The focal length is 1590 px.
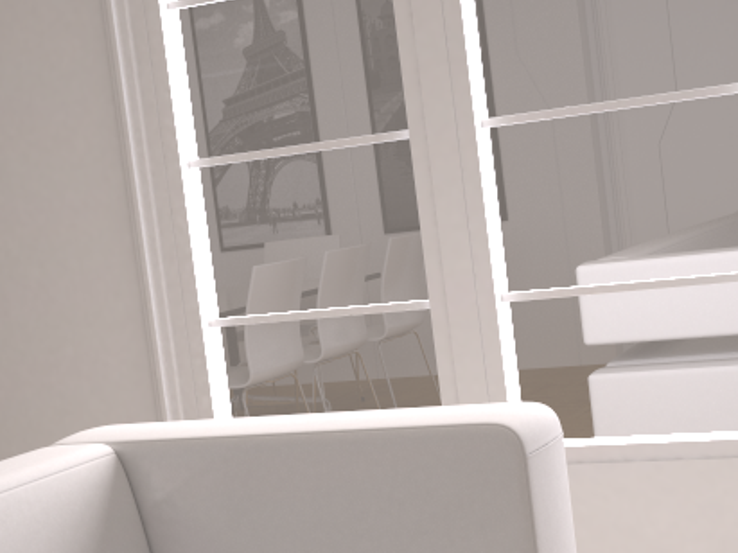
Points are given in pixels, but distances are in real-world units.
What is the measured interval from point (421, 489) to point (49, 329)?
224cm

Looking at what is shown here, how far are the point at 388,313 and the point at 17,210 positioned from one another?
1089 millimetres

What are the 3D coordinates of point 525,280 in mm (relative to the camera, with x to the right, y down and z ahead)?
(365, 11, 3746)

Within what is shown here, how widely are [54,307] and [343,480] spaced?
7.02 feet

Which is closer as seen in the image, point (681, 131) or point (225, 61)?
point (681, 131)

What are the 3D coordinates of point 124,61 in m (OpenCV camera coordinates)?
(-0.62, -0.55, 4.05)

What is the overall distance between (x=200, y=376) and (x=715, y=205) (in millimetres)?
1377

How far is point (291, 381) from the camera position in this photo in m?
4.03

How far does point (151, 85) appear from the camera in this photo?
13.3 ft

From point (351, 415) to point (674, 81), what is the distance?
5.00ft

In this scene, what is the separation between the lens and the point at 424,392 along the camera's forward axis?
3.88 m

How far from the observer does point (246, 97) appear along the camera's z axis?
3.99 metres

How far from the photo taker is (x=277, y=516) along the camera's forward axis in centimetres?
232

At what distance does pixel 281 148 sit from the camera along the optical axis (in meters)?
3.96

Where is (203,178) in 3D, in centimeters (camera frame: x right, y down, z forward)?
(-42, -25, 407)

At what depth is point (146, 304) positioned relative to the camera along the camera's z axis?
410cm

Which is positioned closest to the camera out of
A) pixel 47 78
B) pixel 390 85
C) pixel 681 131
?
pixel 681 131

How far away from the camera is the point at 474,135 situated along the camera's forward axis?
371 centimetres

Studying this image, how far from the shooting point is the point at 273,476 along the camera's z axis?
2.32 metres

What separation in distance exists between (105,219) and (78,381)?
45 centimetres

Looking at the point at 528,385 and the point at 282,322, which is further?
the point at 282,322

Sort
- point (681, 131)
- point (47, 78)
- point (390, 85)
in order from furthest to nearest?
1. point (47, 78)
2. point (390, 85)
3. point (681, 131)

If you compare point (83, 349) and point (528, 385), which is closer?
point (528, 385)
